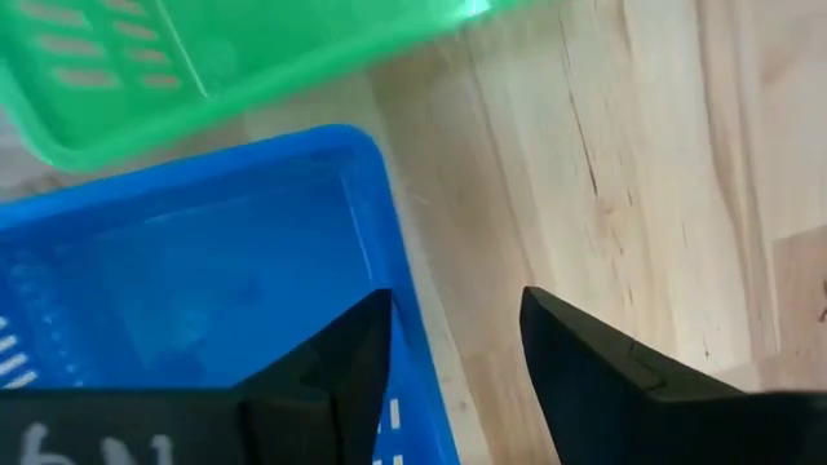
If you stood in front of the camera, facing it, which way, right or left, would you turn your head to look straight at the blue basket at (x=195, y=273)?
right

Once the photo is flipped left to right, which side of the frame holds the green basket at (x=195, y=65), right or left?
right

